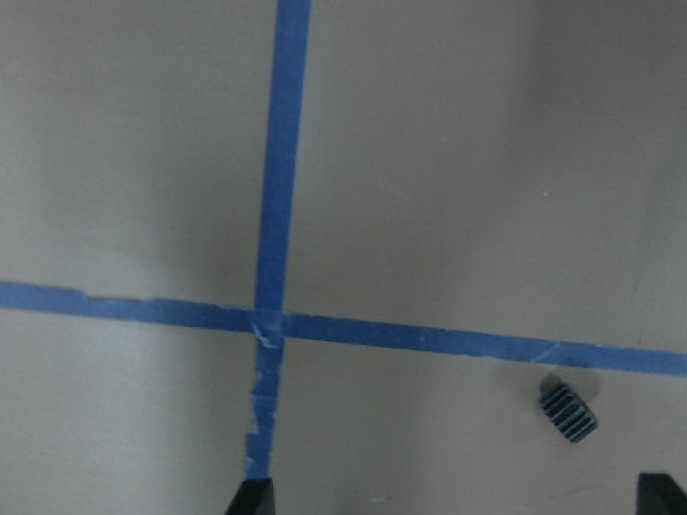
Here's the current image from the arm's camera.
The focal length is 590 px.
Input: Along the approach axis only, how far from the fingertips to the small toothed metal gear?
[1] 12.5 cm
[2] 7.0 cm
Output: 2
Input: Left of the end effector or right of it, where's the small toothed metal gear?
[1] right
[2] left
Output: 1
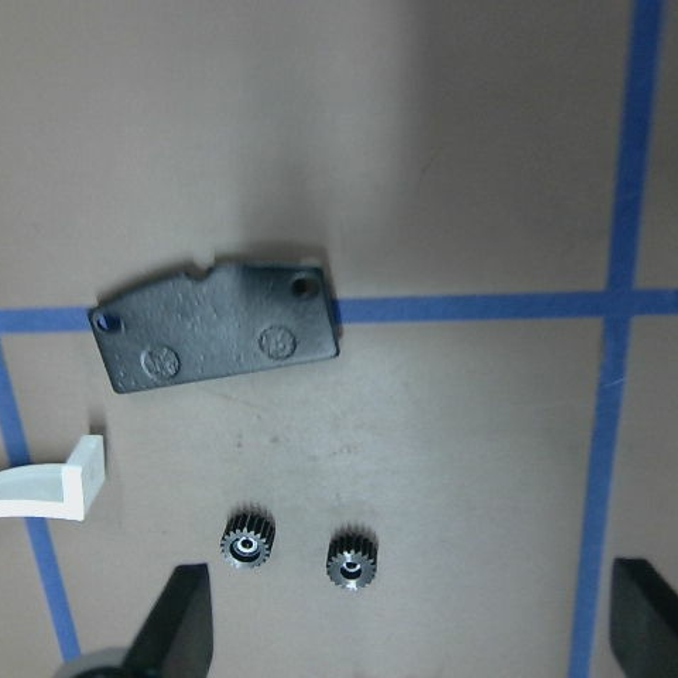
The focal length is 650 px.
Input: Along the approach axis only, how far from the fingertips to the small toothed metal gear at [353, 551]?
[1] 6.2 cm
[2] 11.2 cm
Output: 2
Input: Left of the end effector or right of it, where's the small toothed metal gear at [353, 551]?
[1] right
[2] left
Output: 2
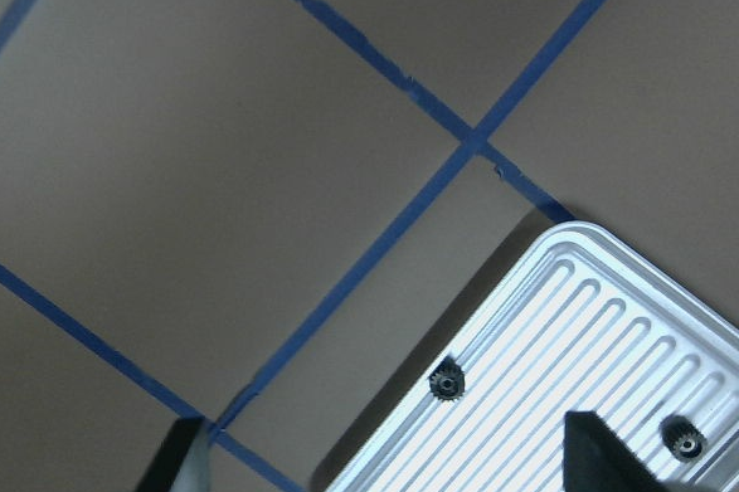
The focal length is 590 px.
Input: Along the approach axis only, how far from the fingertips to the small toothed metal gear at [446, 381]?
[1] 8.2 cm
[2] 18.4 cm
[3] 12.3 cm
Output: 2
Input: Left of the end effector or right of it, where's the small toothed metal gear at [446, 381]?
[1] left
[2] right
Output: 2
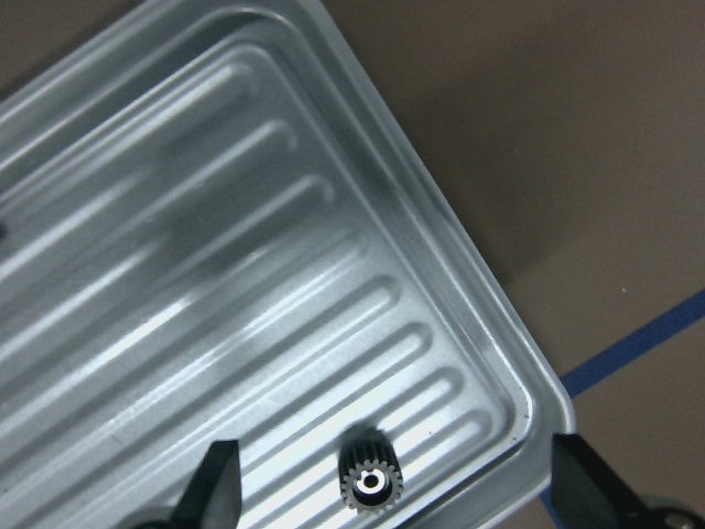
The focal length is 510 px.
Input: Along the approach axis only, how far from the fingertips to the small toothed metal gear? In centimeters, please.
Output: 1.1 cm
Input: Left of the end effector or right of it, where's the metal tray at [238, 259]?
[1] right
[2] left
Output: 2
